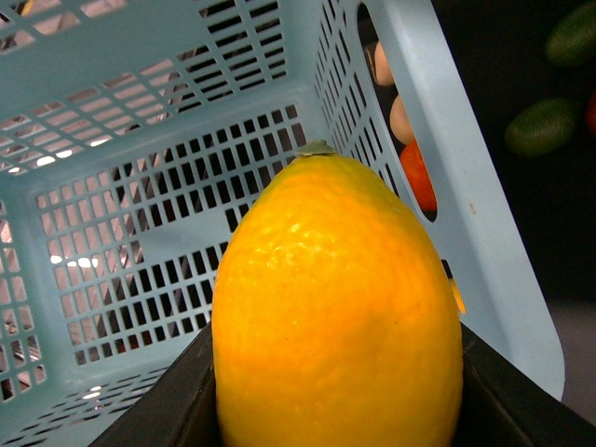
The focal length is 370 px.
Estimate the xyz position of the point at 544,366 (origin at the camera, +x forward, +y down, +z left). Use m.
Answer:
(0.125, 0.047, -0.084)

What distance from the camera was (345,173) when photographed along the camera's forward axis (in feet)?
0.244

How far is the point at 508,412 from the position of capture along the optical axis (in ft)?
0.200

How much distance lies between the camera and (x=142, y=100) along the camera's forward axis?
0.992 feet

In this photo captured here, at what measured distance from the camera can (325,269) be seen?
0.062m

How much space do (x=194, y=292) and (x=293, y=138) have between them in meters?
0.173

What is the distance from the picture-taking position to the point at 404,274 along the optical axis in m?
0.064

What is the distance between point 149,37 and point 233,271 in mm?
223

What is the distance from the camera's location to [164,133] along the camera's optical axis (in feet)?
1.132

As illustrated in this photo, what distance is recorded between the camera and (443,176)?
0.138 m

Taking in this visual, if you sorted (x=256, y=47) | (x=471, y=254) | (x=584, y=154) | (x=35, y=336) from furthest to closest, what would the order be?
(x=584, y=154) > (x=35, y=336) > (x=256, y=47) > (x=471, y=254)

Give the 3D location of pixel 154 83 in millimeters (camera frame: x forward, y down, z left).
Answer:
(288, -113, 113)

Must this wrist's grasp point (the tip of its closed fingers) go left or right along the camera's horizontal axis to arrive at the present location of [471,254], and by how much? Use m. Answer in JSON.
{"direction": "right", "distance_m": 0.055}

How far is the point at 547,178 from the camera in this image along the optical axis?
1.426 feet

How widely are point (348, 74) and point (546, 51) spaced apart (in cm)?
40.7

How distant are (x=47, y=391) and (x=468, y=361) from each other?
37.3 centimetres

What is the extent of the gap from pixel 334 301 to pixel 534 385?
0.040 meters

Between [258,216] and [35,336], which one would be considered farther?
[35,336]

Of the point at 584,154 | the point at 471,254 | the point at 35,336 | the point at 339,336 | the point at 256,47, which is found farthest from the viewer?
the point at 584,154

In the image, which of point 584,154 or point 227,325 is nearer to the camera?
point 227,325

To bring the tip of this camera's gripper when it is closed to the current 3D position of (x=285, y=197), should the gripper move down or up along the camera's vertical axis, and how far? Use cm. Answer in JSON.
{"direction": "up", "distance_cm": 2.8}

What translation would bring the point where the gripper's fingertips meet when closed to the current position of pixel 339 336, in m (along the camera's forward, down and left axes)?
(-0.040, -0.005, 0.001)

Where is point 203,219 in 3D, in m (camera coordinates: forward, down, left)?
(0.340, -0.008, 0.087)

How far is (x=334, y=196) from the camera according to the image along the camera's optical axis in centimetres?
6.9

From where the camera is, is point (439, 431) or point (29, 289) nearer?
point (439, 431)

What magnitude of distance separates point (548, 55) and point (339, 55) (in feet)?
1.317

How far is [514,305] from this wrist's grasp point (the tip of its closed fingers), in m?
0.071
